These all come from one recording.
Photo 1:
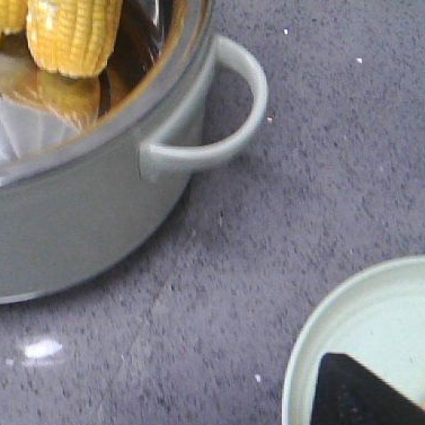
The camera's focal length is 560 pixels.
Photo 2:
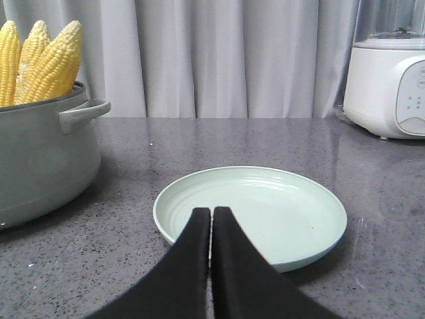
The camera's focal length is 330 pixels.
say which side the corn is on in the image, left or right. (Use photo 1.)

left

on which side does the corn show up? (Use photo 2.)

left

